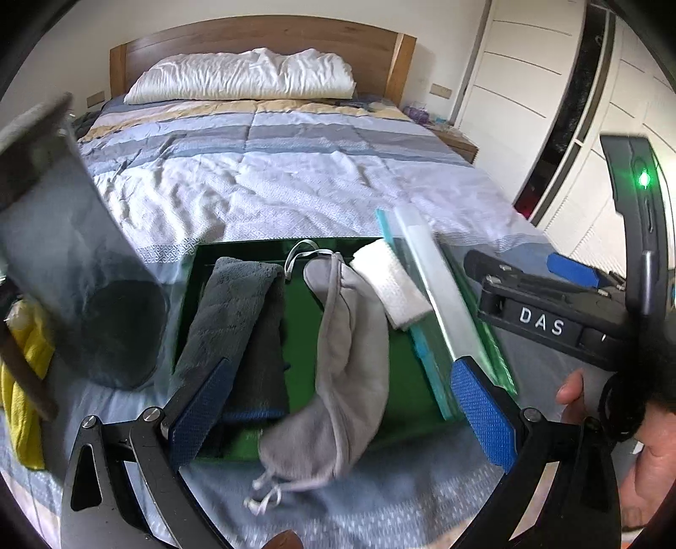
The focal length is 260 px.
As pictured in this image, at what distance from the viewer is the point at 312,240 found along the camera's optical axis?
297mm

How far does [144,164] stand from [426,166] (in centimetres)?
69.8

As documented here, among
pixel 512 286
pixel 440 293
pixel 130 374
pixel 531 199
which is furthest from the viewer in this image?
pixel 531 199

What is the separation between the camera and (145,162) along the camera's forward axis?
1.483ft

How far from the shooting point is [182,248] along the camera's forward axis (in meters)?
0.290

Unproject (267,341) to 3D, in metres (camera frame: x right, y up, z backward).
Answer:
(-0.056, -0.043, -0.202)

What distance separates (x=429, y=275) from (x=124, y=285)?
0.999 ft

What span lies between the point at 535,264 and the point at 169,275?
59.8 cm

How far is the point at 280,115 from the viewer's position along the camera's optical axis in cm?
77.3

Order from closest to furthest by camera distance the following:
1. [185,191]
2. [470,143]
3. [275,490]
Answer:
[275,490] → [185,191] → [470,143]

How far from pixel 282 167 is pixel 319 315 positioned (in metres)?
0.344

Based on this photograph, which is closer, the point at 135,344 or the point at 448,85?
the point at 135,344

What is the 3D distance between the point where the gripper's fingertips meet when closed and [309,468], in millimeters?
84

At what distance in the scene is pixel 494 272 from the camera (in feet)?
0.422

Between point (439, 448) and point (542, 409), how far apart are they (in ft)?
0.524

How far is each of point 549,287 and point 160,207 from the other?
0.472m

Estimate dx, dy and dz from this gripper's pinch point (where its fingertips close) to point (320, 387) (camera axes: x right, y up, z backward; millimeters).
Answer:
(-12, -37, -46)

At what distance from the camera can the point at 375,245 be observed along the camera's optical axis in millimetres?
295

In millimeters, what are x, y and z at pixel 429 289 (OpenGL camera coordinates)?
(100, -3, -274)

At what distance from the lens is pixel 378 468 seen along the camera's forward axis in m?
0.176

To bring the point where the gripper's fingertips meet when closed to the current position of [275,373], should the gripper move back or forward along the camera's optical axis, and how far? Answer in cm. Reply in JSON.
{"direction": "forward", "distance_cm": 6.0}

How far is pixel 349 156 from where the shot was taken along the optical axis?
0.549 metres

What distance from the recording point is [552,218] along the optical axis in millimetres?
974

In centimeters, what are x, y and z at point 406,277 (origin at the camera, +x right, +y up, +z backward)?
(7.5, 1.1, -27.5)

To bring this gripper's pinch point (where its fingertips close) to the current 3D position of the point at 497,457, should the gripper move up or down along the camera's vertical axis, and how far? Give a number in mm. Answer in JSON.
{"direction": "down", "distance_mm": 21}

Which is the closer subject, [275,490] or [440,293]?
[275,490]
